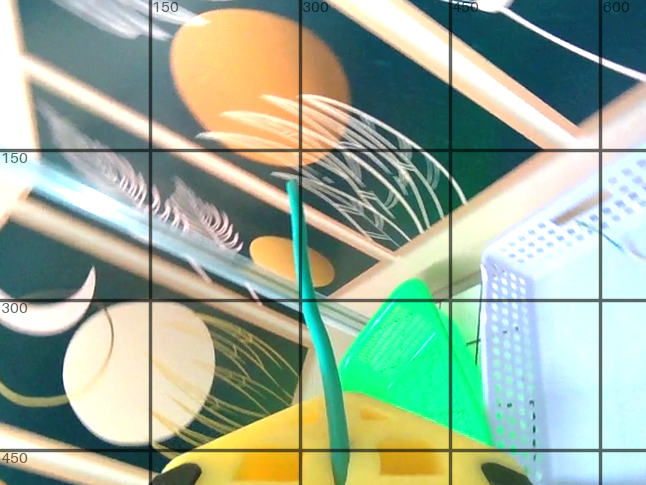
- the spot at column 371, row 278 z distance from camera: 0.838 m
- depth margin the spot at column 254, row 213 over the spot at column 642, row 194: 0.320 m
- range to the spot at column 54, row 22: 0.540 m
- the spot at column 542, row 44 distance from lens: 0.409 m
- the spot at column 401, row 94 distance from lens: 0.494 m
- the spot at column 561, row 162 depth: 0.506 m
